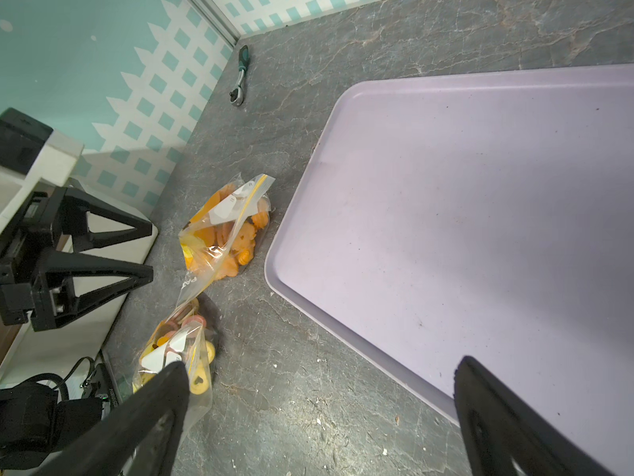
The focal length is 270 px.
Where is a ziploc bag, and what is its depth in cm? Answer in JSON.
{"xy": [177, 342], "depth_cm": 27.6}
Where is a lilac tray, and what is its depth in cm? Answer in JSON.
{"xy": [491, 227], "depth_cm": 22.1}
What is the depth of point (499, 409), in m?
0.073
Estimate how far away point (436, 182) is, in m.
0.260
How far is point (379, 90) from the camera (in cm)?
34.0
